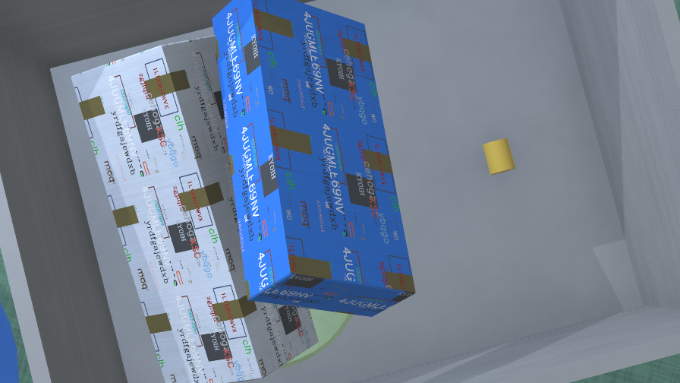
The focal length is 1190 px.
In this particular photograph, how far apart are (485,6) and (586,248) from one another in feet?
0.640

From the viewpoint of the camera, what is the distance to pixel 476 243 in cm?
88.2

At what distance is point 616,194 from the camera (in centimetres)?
87.4

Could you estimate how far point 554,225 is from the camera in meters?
0.883

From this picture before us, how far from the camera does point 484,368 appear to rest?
0.743 m

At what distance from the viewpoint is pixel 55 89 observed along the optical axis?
0.887 meters

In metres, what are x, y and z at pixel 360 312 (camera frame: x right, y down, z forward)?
(0.012, 0.072, 0.710)

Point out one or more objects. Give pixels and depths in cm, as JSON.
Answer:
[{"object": "cylinder", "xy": [498, 156], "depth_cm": 86.7}, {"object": "box", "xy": [183, 215], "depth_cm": 70.9}]

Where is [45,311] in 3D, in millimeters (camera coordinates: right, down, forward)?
(-169, 69, 687)

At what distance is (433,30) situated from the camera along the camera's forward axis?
892mm

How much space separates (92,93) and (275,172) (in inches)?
5.43

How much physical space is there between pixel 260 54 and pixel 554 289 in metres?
0.314

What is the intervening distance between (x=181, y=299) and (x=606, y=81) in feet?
1.074

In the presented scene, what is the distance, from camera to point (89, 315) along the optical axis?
803 millimetres

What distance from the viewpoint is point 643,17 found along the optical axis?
703 mm

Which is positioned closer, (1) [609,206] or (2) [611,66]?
(2) [611,66]

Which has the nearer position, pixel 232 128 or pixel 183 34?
pixel 232 128

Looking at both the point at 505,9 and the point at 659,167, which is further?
the point at 505,9
